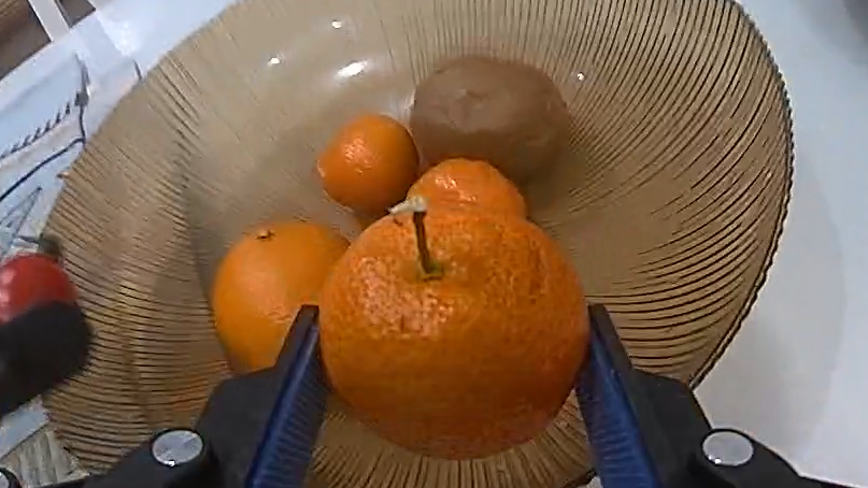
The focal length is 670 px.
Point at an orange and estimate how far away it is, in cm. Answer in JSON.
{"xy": [451, 319], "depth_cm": 9.8}
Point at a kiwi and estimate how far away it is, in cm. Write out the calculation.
Position in the image: (487, 111)
Endpoints: (413, 101), (568, 133)
Apparent size = √((568 − 413)² + (133 − 101)²) = 158 px
Physical size ≈ 6.1 cm
Distance = focal length × physical size / apparent size = 670 × 6.1 / 158 = 25.9 cm
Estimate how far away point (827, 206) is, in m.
0.22
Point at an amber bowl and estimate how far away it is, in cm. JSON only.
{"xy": [666, 192], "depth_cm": 22.1}
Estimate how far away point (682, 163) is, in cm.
22.0
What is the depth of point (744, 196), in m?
0.17
